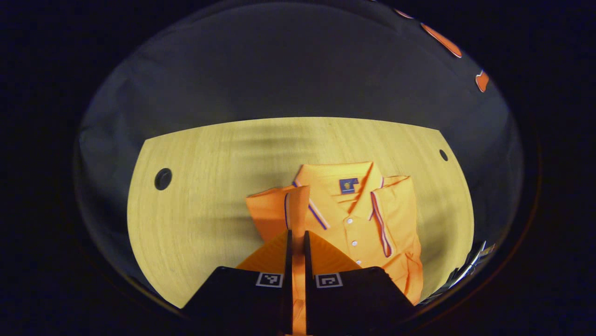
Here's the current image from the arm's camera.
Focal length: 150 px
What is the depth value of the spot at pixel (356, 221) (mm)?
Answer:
~244 millimeters
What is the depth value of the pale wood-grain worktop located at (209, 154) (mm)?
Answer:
~284 millimeters
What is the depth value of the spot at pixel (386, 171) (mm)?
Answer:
~305 millimeters
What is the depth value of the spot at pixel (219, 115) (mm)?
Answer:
~291 millimeters
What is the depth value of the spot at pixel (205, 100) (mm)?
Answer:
~236 millimeters
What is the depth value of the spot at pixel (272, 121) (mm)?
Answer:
~337 millimeters
